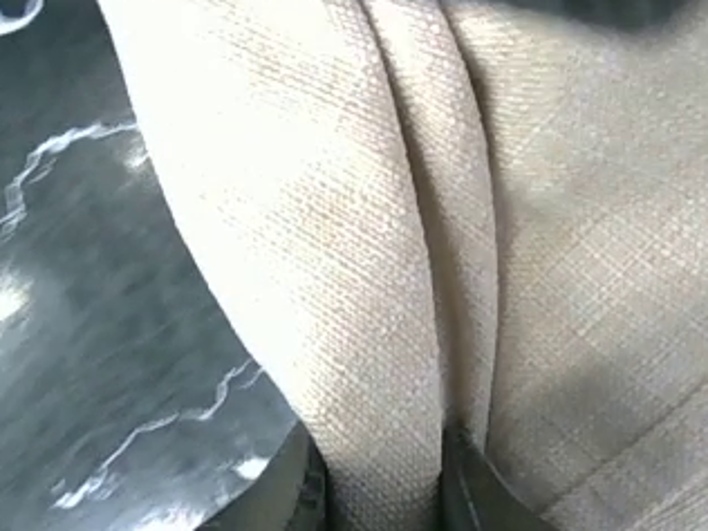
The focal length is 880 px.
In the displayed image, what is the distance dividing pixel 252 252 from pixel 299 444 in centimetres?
2.9

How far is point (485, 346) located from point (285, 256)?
3.5cm

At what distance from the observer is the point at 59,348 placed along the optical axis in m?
0.18

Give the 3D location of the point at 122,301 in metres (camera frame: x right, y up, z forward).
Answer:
(-0.044, -0.007, 0.169)

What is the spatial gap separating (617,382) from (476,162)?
0.04 m

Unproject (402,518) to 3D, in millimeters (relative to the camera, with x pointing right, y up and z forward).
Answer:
(7, -36, 123)

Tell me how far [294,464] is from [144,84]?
5.9cm

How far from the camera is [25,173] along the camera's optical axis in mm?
169

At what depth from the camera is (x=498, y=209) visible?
13.6cm

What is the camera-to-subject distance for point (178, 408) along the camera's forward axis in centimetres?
17.0

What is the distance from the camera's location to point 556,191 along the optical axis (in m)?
0.13

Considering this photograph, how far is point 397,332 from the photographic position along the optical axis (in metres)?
0.12

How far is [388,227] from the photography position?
0.12 meters

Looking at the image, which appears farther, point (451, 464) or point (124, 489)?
point (124, 489)

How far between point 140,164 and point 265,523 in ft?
0.27

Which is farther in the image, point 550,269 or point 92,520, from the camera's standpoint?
point 92,520

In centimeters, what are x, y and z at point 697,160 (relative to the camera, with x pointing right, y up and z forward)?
(5.0, 1.5, 12.6)

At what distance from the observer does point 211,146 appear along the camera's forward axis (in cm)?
12.7

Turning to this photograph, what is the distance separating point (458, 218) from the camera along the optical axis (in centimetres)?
13.2

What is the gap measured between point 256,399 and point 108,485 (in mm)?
41
